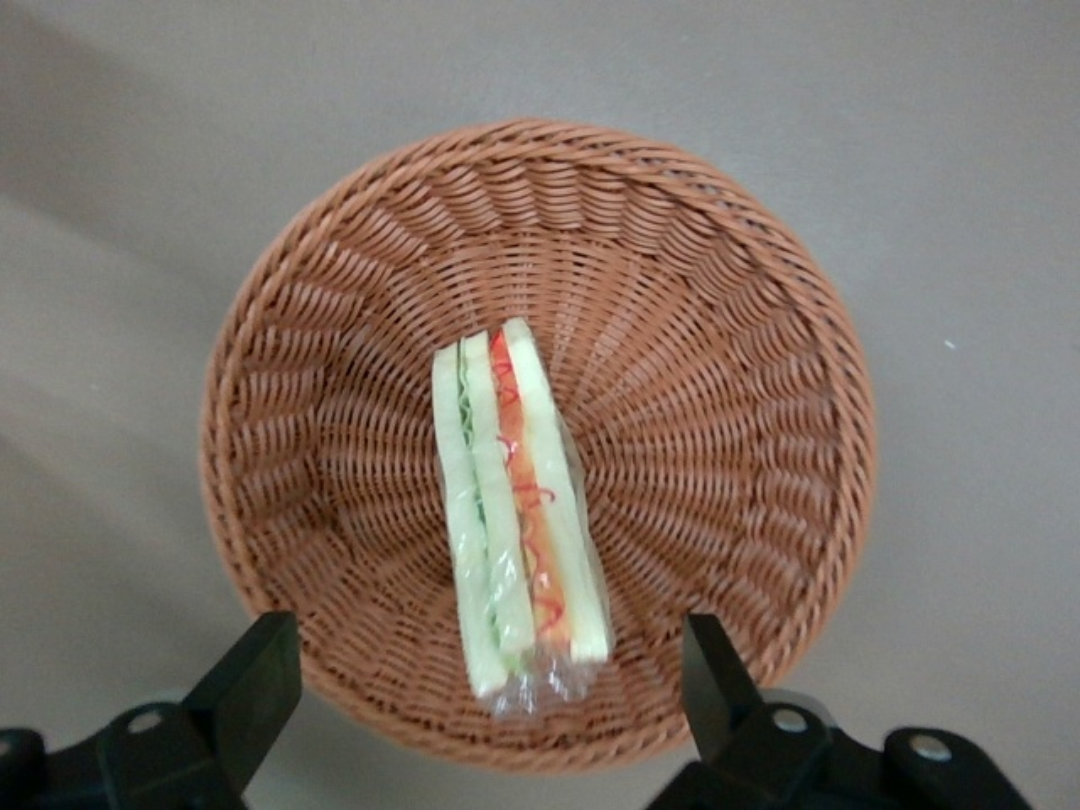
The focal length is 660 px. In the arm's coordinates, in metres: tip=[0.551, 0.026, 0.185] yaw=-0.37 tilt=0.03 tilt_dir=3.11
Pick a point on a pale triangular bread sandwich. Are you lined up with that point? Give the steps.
Pale triangular bread sandwich: at (515, 515)
Going straight down, the gripper lands at: (517, 516)
Offset right in the picture ≈ -0.001 m
Offset up in the picture ≈ 0.001 m
Picture right, in the arm's axes = (cos(yaw), sin(yaw)) = (cos(-0.37), sin(-0.37)) = (0.932, -0.362)
Picture up, in the arm's axes = (-sin(yaw), cos(yaw)) = (0.362, 0.932)
Move = offset right × picture right + offset up × picture up = -0.001 × (0.932, -0.362) + 0.001 × (0.362, 0.932) = (-0.001, 0.001) m
New position = tip + move = (0.551, 0.026) + (-0.001, 0.001) = (0.550, 0.027) m
Length of the move = √((-0.001)² + 0.001²) = 0.001 m
Lined up (within 0.02 m)? 0.001 < 0.02, so yes
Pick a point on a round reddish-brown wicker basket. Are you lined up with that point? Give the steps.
Round reddish-brown wicker basket: at (709, 338)
Going straight down, the gripper lands at: (517, 516)
Offset right in the picture ≈ 0.087 m
Offset up in the picture ≈ 0.061 m
Picture right, in the arm's axes = (cos(yaw), sin(yaw)) = (cos(-0.37), sin(-0.37)) = (0.932, -0.362)
Picture up, in the arm's axes = (-sin(yaw), cos(yaw)) = (0.362, 0.932)
Move = offset right × picture right + offset up × picture up = 0.087 × (0.932, -0.362) + 0.061 × (0.362, 0.932) = (0.103, 0.025) m
New position = tip + move = (0.551, 0.026) + (0.103, 0.025) = (0.654, 0.051) m
Length of the move = √(0.103² + 0.025²) = 0.106 m
Lined up (within 0.02 m)? 0.106 ≥ 0.02, so no
